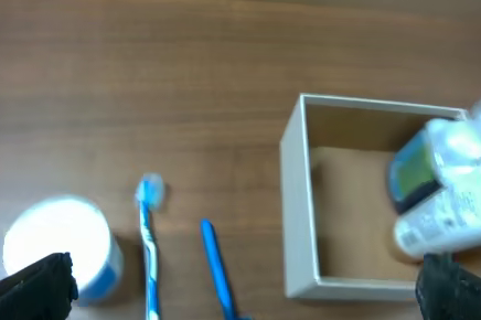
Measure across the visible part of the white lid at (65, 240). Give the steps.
Actual size ~ 8.4 cm
Edge pixels: (10, 228), (109, 250)
Apparent size = sqrt((109 - 10)**2 + (250 - 228)**2) = 101 px
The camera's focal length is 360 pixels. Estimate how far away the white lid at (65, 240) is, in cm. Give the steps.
Distance = focal length * actual size / apparent size = 360 * 8.4 / 101 = 29.9 cm
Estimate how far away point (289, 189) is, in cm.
39.0
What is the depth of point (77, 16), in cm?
52.5
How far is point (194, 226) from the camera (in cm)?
39.2
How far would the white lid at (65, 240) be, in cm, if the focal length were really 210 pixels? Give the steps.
Distance = focal length * actual size / apparent size = 210 * 8.4 / 101 = 17.5 cm
